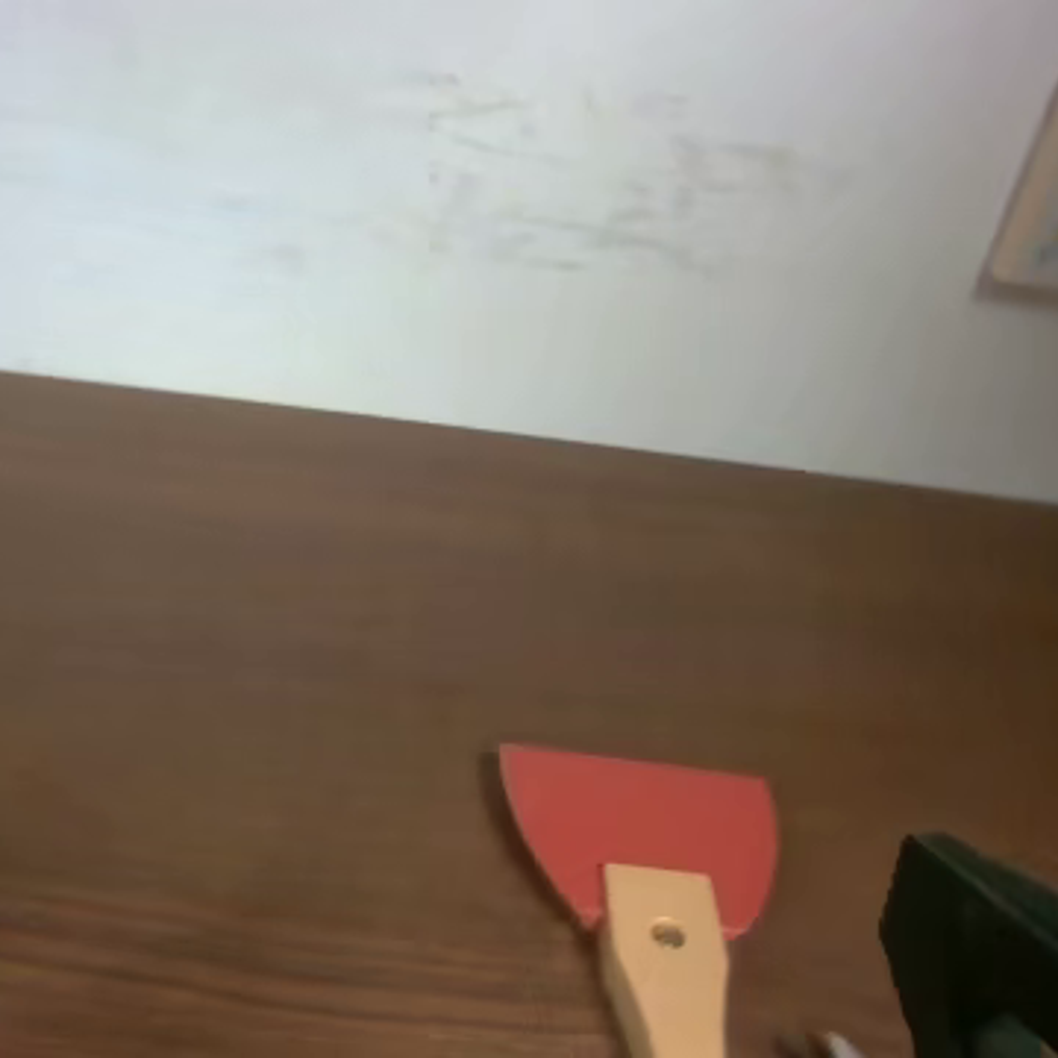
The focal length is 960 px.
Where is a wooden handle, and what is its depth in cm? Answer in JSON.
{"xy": [659, 936], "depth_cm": 28.8}
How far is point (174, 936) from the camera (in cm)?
28.2
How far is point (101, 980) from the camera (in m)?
0.267
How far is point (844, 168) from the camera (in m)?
0.549
